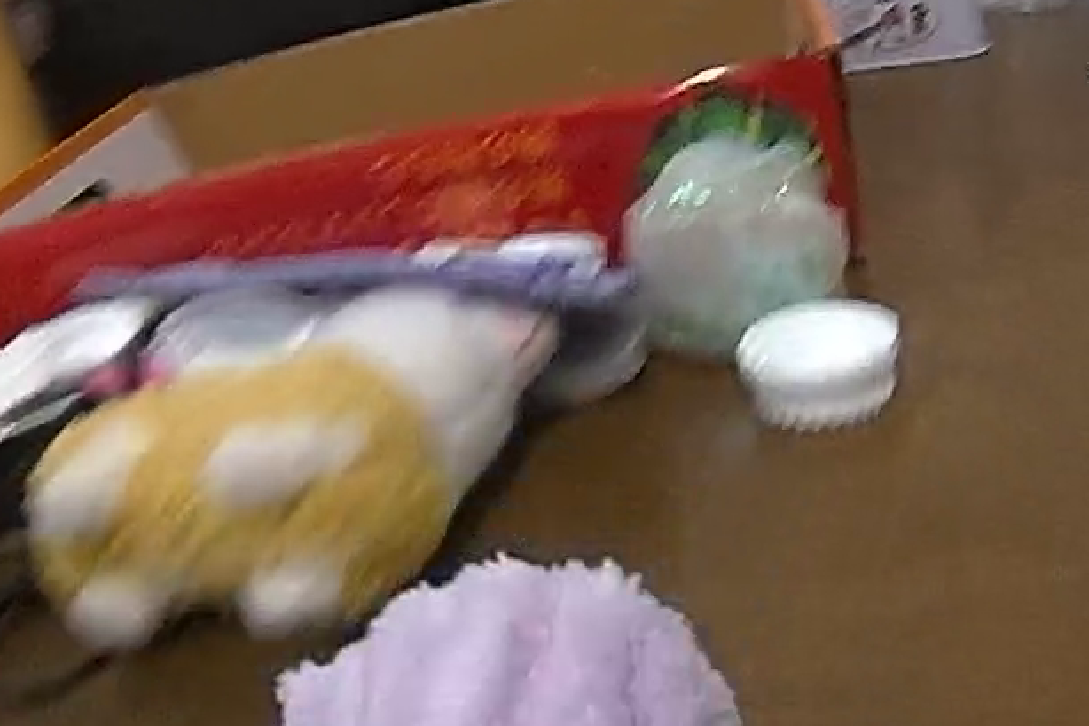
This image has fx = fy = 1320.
Is the yellow plush toy located up or down from the white lid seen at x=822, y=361, as seen in the picture?
Answer:
Down
Taking the yellow plush toy as the reference point, is the white lid to the right or to the left in the picture?
Answer:
Right
In this gripper camera view, is the white lid too wide to fit between fingers that open to 2.4 cm?
Answer:
Yes
